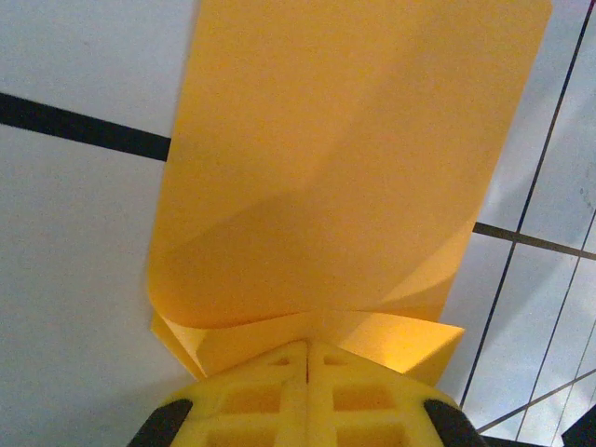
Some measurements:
what is distance between the point at (518, 304) and the point at (337, 117)
Answer in m.
0.151

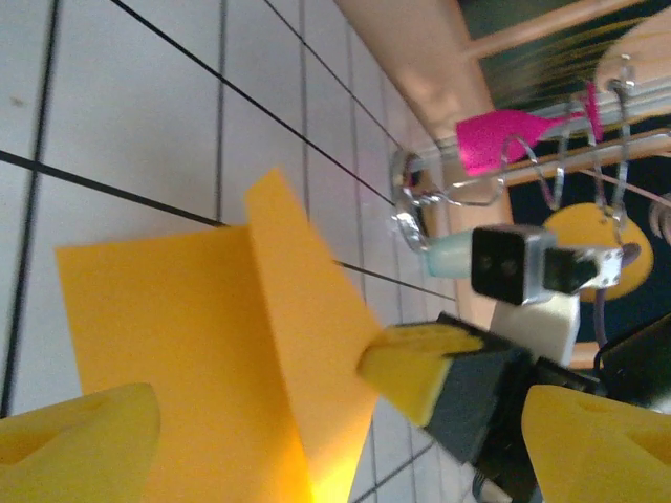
what is distance between the point at (91, 109) and the point at (342, 370)
Answer in m.
0.166

